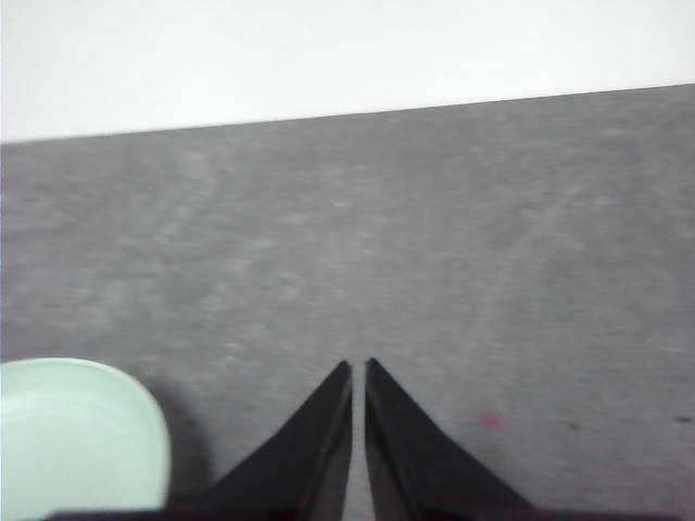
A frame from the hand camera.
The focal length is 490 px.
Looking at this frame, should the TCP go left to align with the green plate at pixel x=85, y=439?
Yes

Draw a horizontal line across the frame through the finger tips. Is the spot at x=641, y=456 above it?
No

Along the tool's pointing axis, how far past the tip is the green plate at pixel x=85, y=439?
Around 105 millimeters

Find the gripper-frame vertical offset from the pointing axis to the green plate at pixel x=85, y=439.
111 millimeters down

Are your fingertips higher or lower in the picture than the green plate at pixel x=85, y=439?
Higher

